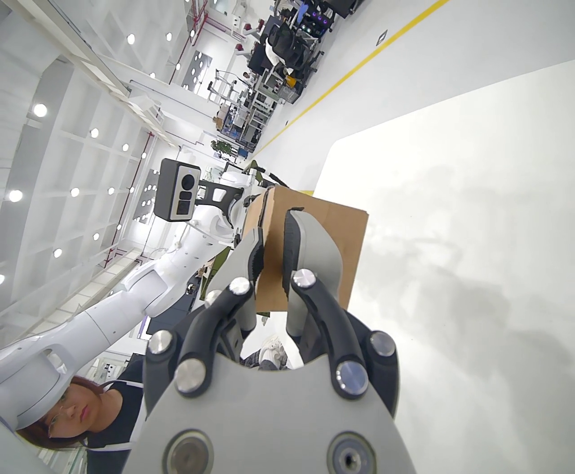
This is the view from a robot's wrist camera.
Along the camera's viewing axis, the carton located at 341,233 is 0.5 ft out.
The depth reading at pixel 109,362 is 12.1 ft.
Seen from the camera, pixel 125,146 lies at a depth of 16.7 ft.
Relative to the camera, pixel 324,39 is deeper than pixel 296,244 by 10.7 ft.
